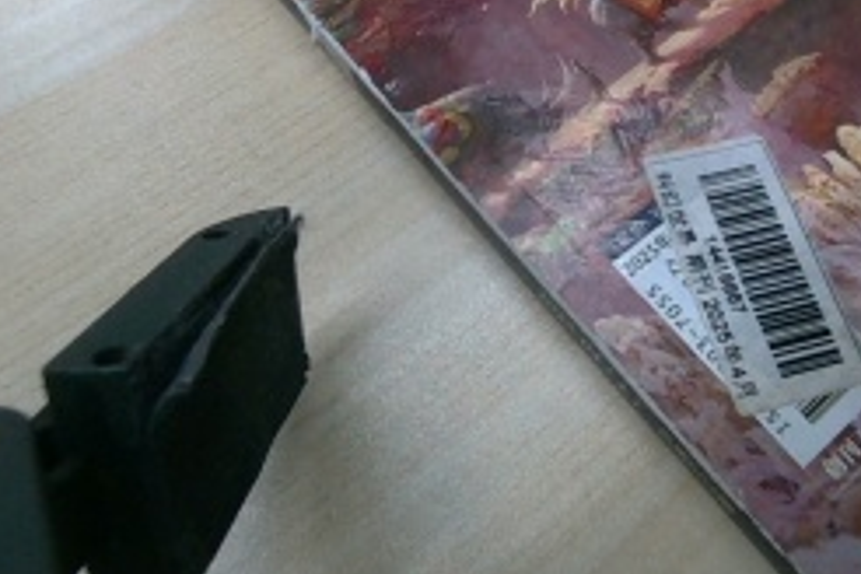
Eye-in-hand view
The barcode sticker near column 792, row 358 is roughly 0.02m across.
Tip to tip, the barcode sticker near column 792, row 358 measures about 0.04m.
